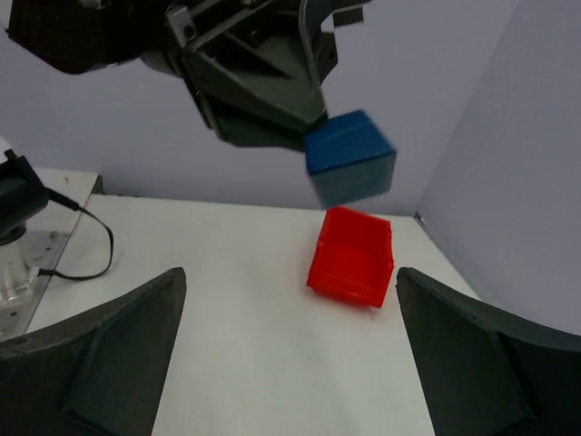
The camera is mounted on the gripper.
Let me know the depth of pixel (267,67). Give it in centimeters. 16.6 cm
Which is farther away in this picture, the blue block @ (349,163) or the bin @ (355,258)? the bin
How far is pixel (54,75) from where the picture was taken (centimeters)? 56.1 cm
